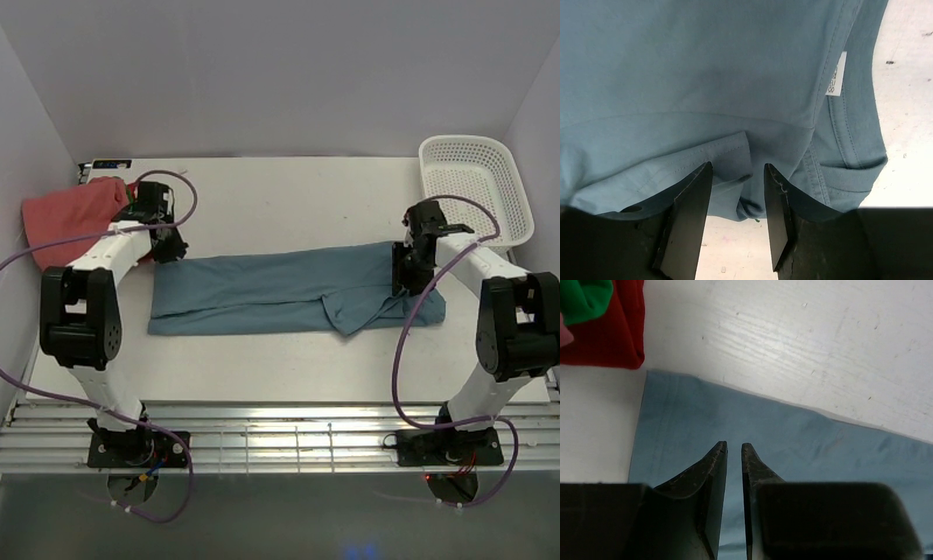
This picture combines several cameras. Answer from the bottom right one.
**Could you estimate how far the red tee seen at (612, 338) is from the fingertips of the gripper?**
95 millimetres

